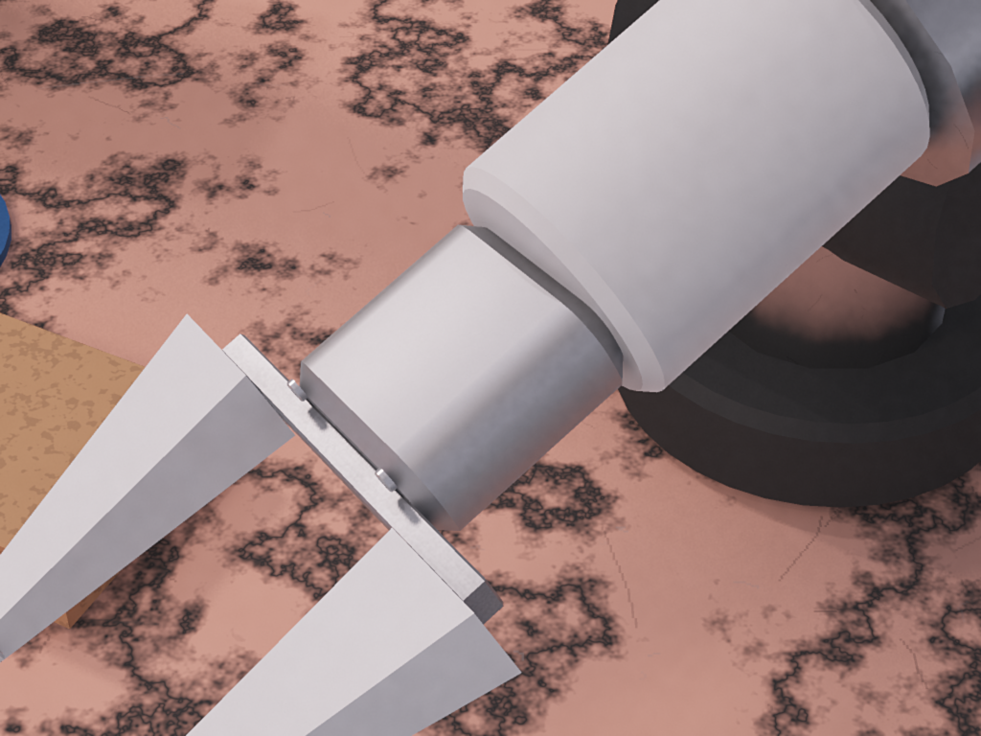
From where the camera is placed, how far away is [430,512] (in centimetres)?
33.9

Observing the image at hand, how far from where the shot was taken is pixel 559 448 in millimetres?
575

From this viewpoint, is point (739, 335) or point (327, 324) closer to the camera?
point (739, 335)

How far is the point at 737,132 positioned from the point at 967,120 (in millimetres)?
47

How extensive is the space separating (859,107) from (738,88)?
2.4 centimetres

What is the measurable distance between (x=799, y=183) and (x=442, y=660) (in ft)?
0.367

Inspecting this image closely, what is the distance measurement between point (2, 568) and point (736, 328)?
0.262 metres

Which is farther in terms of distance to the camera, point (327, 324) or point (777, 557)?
point (327, 324)

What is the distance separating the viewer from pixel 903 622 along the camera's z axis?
523 millimetres

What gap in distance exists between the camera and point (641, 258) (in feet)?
1.103

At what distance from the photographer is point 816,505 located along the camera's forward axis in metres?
0.551

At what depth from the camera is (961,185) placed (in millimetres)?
470

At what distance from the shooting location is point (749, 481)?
551 mm

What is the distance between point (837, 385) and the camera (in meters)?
0.544

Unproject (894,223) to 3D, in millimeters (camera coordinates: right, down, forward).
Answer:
(105, -38, 479)

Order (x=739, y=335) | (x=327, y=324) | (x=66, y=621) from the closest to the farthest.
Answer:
1. (x=66, y=621)
2. (x=739, y=335)
3. (x=327, y=324)

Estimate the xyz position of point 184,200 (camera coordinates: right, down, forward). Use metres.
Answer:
(-0.112, -0.061, 0.669)

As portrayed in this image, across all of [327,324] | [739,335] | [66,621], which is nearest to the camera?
[66,621]

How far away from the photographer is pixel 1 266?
2.104 feet

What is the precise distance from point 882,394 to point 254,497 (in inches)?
7.53

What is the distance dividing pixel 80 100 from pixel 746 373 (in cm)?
31.0

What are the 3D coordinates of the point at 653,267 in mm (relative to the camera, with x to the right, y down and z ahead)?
(30, -18, 337)
